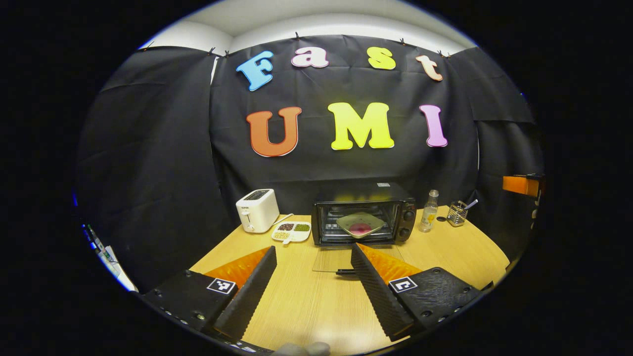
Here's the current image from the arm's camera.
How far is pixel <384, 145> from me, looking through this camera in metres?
0.772 m

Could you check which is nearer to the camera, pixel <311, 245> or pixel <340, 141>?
pixel <311, 245>

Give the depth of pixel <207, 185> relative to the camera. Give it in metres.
0.734 m

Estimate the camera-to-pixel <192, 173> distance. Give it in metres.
0.639 m

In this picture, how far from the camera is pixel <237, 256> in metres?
0.459 m

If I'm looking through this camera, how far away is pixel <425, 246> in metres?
0.408 m

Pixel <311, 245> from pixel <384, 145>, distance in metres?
0.665 m

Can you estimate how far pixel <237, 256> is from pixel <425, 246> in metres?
0.666 m

